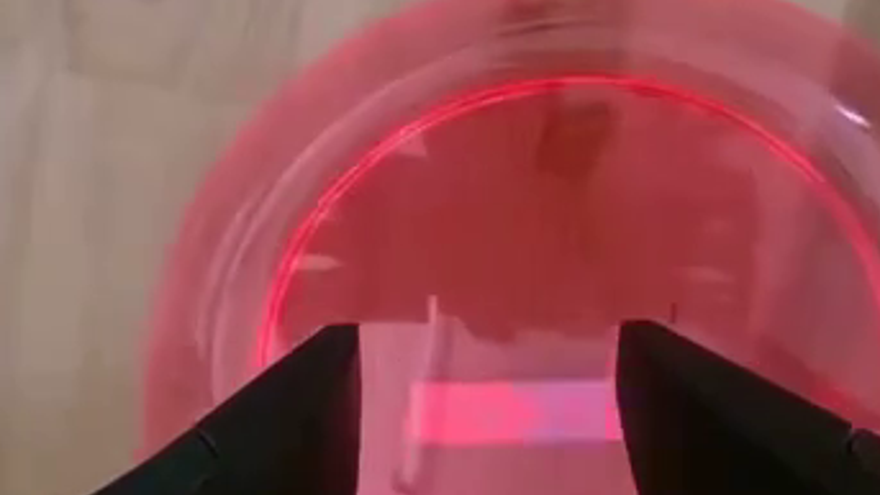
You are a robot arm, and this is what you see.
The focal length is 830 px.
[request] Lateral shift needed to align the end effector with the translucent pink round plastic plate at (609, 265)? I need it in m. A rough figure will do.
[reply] 0.03 m right
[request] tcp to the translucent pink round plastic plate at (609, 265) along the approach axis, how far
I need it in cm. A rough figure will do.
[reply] Approximately 5 cm
